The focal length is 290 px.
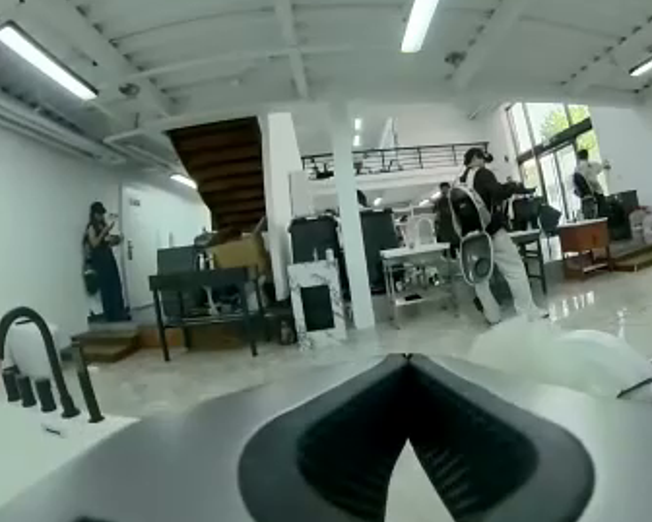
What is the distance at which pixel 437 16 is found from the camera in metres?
1.918

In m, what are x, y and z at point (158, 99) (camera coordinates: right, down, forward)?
(-2.009, -1.718, 2.963)

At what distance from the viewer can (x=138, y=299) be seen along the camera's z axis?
4815 millimetres

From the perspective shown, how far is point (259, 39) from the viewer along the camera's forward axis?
2.294m

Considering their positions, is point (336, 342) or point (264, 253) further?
point (264, 253)

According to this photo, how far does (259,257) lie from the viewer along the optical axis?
333.8 cm

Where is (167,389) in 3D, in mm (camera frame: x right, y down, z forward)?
(-1241, 1001, 2221)

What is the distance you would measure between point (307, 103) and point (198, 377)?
2.966 m

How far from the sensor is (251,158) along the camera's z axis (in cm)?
427.1

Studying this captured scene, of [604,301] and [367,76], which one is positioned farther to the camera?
[367,76]

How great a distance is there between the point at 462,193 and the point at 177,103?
345.1 centimetres

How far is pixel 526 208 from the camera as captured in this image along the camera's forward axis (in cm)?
340.0

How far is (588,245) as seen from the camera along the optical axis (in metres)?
2.788

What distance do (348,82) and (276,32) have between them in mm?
1150

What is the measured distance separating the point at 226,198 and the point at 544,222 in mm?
5062

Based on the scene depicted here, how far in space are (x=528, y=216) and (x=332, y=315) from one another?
3.006 m

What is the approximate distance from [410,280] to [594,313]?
2029 mm

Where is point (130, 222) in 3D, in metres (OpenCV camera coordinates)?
(-3.290, -0.534, 4.707)

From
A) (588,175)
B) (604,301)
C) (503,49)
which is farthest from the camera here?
(588,175)

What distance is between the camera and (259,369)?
2470mm

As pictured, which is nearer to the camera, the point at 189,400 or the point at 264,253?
the point at 189,400

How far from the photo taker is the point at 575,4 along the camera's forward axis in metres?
1.389

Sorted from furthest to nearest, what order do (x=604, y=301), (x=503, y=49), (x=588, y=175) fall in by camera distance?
1. (x=588, y=175)
2. (x=503, y=49)
3. (x=604, y=301)
